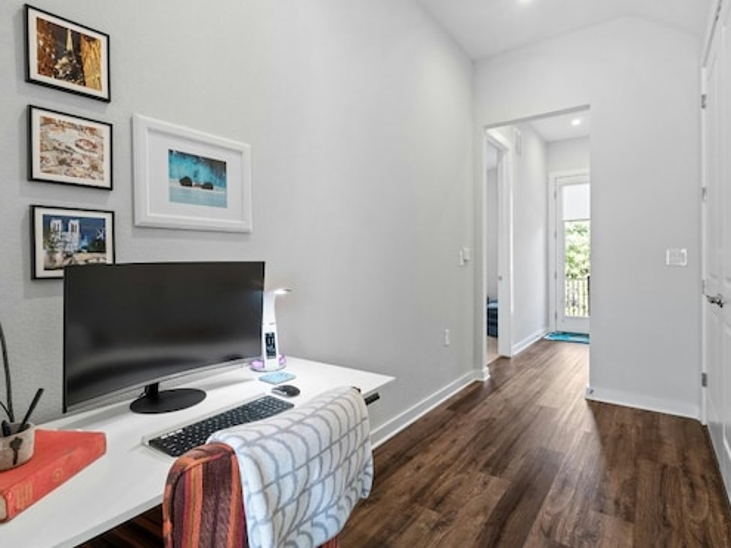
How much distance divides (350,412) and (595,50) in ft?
12.1

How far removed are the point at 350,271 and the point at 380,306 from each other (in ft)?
1.21

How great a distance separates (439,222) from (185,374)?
7.67 feet

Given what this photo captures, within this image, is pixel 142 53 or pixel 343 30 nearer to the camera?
pixel 142 53

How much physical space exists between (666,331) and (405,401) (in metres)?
2.02

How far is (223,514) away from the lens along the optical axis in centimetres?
57

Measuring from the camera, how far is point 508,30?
326 centimetres

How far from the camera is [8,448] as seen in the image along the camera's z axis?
84 cm

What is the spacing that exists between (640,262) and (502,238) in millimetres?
1585

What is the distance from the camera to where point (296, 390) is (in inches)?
55.5

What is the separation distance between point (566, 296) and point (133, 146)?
603 centimetres

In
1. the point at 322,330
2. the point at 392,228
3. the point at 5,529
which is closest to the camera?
the point at 5,529

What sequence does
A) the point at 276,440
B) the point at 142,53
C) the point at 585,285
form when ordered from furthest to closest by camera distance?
the point at 585,285, the point at 142,53, the point at 276,440

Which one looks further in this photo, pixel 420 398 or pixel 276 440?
pixel 420 398

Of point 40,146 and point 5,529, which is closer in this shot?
point 5,529

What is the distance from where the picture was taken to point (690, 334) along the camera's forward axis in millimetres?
2891

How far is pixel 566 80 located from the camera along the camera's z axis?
331 cm

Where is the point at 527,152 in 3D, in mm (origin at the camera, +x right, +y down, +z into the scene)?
(2151, -1606, 5267)

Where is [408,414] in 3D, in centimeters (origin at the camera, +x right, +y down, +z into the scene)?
(30, 98, 282)

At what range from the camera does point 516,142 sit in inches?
189

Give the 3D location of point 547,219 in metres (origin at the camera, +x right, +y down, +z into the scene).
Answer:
(2.73, -0.82, 5.99)

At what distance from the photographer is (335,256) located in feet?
7.39

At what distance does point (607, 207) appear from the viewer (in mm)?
3197
